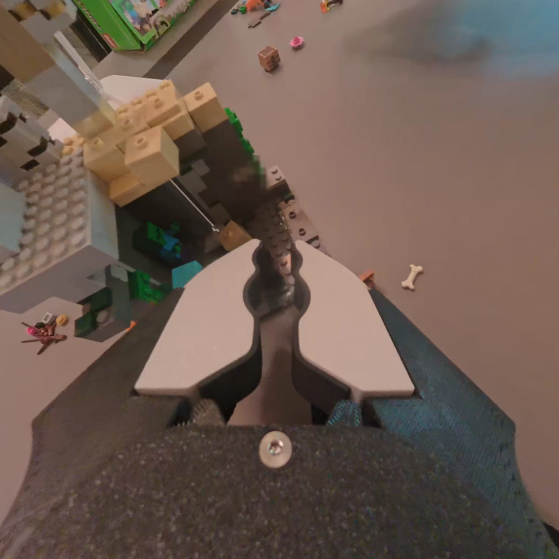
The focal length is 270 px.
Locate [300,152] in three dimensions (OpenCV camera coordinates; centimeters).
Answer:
(1.8, -10.5, 21.6)

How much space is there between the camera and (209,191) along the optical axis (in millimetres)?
170

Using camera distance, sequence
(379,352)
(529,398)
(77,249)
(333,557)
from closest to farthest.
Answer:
(333,557) < (379,352) < (77,249) < (529,398)

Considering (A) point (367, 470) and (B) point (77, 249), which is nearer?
(A) point (367, 470)

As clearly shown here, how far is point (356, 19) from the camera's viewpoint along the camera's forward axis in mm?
263

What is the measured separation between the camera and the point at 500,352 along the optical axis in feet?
0.42

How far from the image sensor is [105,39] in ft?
1.32

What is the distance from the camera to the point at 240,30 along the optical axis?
0.33m

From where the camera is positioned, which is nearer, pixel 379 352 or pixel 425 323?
pixel 379 352

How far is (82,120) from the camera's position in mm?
117

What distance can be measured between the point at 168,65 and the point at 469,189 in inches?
15.63

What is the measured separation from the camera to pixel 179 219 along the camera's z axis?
0.563ft

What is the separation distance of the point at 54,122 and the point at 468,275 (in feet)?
1.76

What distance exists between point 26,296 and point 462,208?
0.22 m

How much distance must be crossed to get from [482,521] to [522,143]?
8.22 inches

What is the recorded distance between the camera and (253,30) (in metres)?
0.32

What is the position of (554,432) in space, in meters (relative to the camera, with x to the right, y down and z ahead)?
(0.113, 0.062, 0.115)

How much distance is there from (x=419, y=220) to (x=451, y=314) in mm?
60

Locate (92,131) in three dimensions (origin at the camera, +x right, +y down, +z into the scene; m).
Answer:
(-0.086, -0.069, 0.121)

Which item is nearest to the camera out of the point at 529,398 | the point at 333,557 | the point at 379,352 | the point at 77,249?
the point at 333,557

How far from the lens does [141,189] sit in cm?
12.3

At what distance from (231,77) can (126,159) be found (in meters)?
0.25

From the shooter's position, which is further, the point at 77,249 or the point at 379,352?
the point at 77,249
